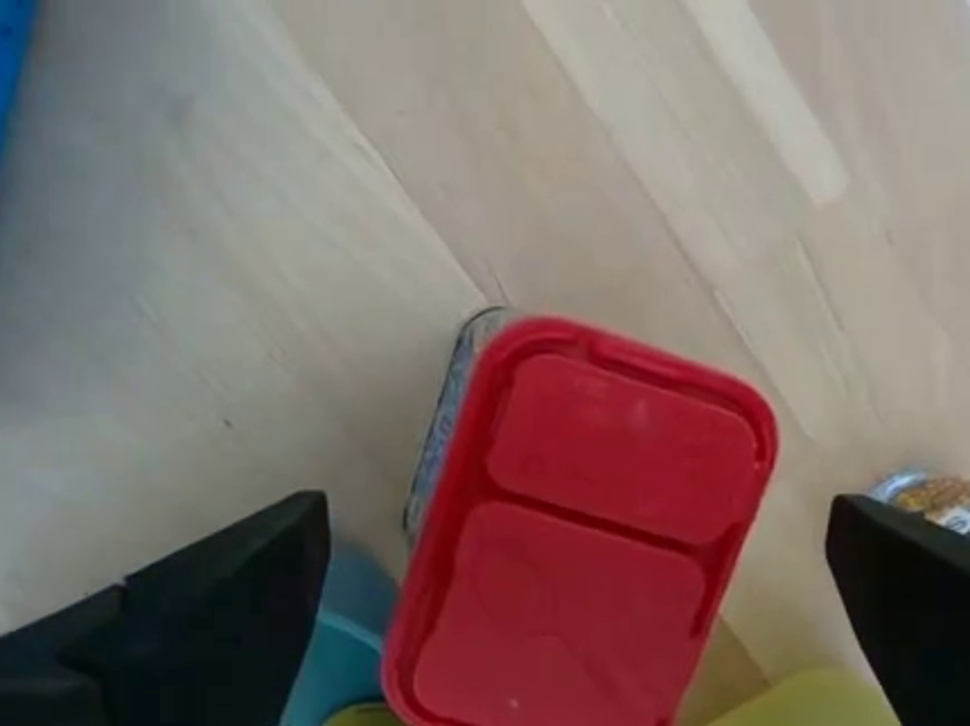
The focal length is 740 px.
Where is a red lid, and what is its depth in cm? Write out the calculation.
Pixel: (614, 443)
Opposite edges: (432, 505), (717, 597)
Size in the image = √((717 - 432)² + (597 - 505)²) = 299 px
True size ≈ 4.6 cm
Distance = focal length × true size / size in the image = 740 × 4.6 / 299 = 11.4 cm
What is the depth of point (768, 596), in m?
0.202
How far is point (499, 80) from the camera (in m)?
0.174
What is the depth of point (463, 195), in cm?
17.7
